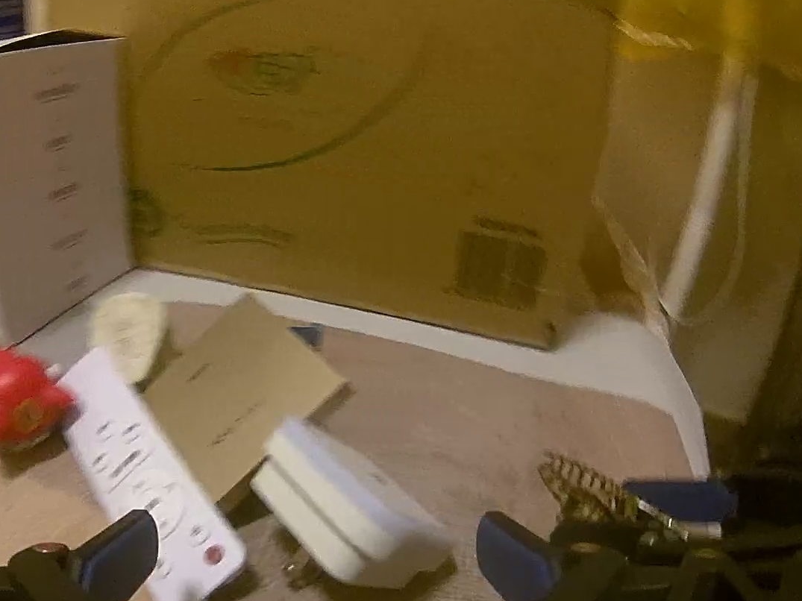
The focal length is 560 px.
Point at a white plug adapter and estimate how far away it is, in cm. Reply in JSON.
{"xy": [348, 506], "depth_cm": 16.0}
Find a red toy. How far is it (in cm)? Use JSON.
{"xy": [13, 406], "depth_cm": 22.0}
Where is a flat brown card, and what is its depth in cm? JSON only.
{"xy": [244, 394], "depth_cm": 22.7}
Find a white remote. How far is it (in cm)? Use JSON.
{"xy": [154, 485], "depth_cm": 20.7}
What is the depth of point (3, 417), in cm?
21.7
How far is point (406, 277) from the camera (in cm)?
34.6
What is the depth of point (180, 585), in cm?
18.1
